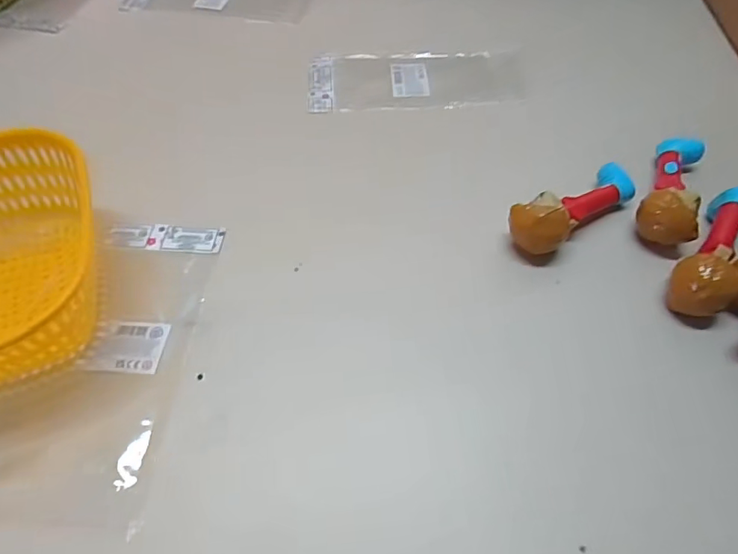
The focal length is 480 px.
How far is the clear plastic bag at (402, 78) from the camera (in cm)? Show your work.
Endpoints: (307, 85), (521, 75)
Actual span ≈ 23.7 cm
Span in pixels = sqrt((521 - 307)^2 + (85 - 75)^2) = 214 px
Distance from the camera = focal length * actual span / span in pixels = 480 * 23.7 / 214 = 53.2 cm
